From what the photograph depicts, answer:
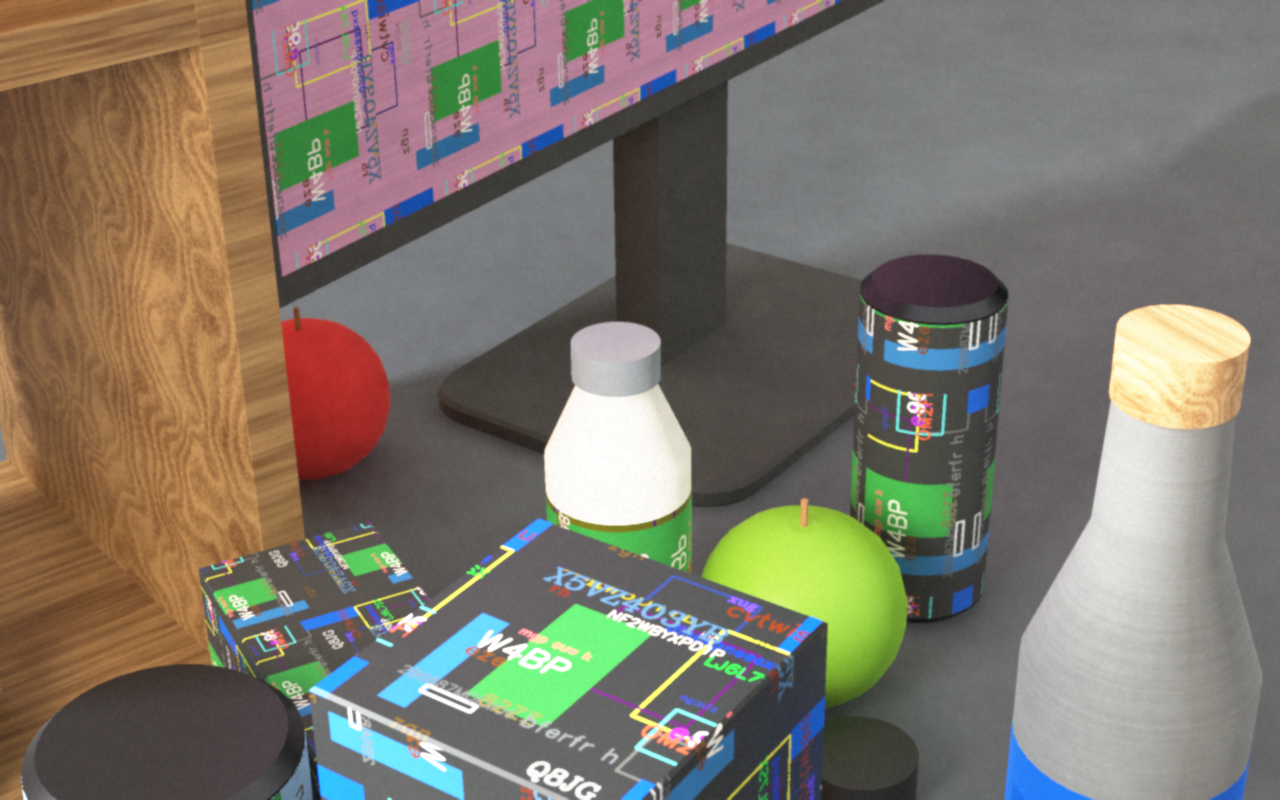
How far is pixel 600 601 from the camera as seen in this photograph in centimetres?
41.0

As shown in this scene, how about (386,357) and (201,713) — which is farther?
(386,357)

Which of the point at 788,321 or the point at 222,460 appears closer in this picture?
the point at 222,460

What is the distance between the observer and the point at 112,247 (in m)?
0.670

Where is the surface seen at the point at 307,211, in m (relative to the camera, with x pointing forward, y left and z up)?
(0.682, 0.115, 0.065)

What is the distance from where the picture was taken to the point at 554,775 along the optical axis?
361 millimetres

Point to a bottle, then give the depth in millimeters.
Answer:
(1148, 591), 472 millimeters

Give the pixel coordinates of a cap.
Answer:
[868, 761]

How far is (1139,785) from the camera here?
1.591 feet

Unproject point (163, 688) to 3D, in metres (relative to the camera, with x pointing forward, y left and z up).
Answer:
(0.544, 0.131, -0.079)

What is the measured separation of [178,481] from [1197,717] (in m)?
0.367

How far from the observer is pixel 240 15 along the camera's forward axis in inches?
22.43

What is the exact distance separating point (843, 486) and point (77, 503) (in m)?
0.316

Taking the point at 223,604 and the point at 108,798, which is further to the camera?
the point at 223,604

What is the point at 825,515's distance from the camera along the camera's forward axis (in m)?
0.698

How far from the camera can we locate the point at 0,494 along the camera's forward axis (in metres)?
0.819

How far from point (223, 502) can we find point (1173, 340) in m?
0.337

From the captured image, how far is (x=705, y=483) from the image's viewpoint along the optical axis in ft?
2.724

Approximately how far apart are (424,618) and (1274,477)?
0.544 metres
